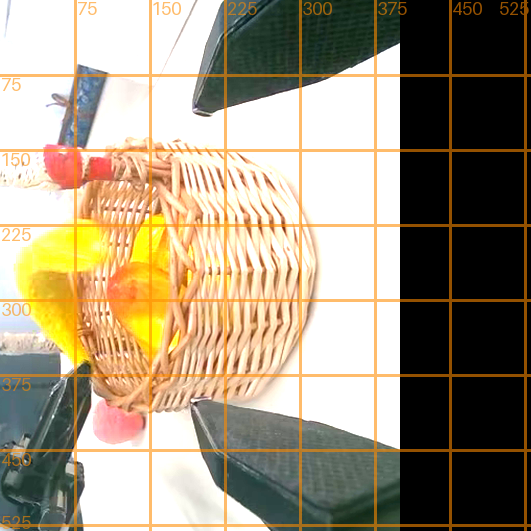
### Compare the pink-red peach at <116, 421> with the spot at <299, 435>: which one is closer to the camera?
The spot at <299, 435>

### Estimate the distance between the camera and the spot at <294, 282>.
9.8 in

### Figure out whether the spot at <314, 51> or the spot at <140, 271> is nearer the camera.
The spot at <314, 51>

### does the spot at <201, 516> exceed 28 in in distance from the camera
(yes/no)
No

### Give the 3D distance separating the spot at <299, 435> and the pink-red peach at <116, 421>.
16.3 in

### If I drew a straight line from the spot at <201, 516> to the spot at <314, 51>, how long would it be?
15.5 in

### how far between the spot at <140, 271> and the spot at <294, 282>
4.9 in

